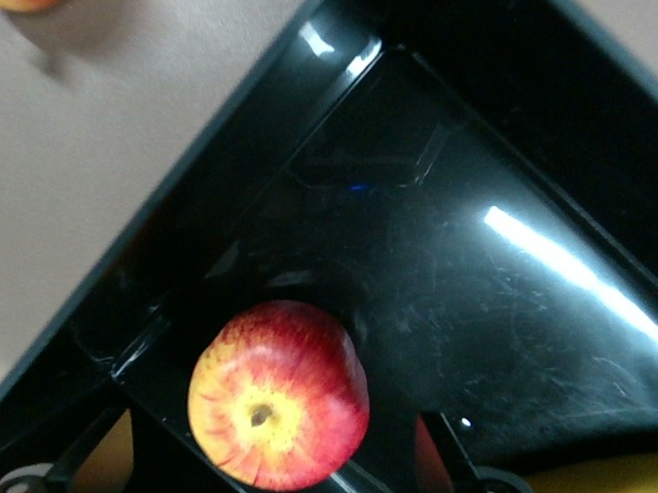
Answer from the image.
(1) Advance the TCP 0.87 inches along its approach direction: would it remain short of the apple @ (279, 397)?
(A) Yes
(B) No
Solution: (B)
